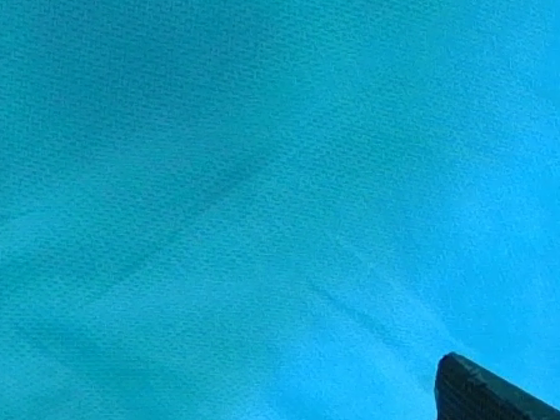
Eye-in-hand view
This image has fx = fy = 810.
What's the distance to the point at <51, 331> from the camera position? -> 18.8 cm
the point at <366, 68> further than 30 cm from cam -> no
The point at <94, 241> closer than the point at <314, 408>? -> yes
